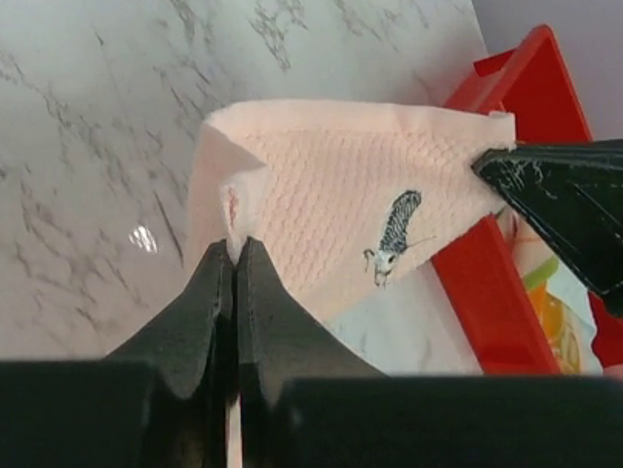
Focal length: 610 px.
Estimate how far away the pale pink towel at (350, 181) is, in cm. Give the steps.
Actual span ≈ 7.4 cm
Edges: (343, 308), (355, 104)
Apparent span = √((355 − 343)² + (308 − 104)²) = 204 px
Distance from the camera = focal length × actual span / apparent span = 610 × 7.4 / 204 = 22.1 cm
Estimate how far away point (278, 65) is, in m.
0.45
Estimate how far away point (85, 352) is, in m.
0.31
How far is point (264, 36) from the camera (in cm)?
44.6
